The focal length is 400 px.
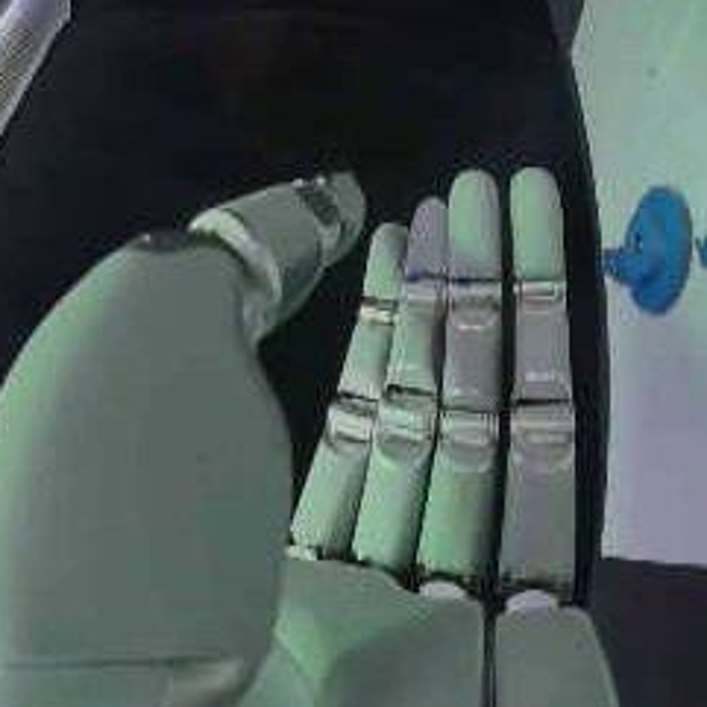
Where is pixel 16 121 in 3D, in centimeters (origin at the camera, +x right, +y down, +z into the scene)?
(-106.7, -60.8, 87.7)

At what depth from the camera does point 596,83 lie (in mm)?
279

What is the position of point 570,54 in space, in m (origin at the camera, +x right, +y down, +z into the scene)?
(0.230, -0.231, 0.330)

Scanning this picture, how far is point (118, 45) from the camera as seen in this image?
90.3cm

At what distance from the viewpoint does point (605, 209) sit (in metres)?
0.277

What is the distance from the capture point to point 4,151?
0.847 m

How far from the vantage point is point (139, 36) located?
900 mm

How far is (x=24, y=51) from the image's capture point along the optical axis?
87.9cm

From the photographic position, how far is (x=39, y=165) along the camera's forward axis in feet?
2.641

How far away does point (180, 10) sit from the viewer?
90.6cm

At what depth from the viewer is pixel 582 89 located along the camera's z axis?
31.0 centimetres
